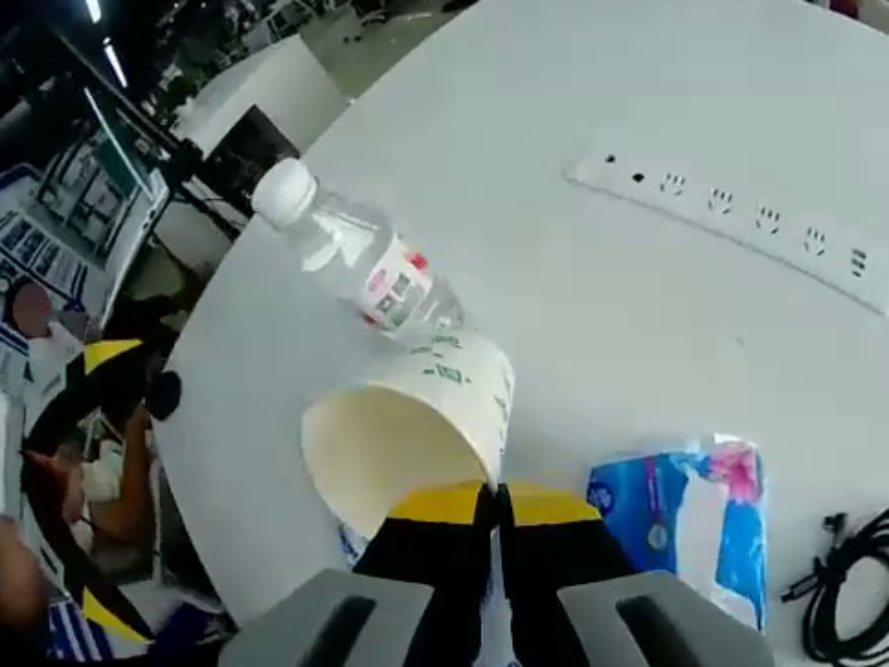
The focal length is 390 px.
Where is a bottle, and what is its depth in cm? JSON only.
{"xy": [346, 241], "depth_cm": 18.4}
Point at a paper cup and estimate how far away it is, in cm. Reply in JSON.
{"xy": [423, 421], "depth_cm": 12.6}
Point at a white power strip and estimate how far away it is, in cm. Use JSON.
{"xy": [810, 245], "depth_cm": 22.1}
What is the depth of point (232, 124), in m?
1.42
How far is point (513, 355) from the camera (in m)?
0.28
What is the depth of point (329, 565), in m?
0.25
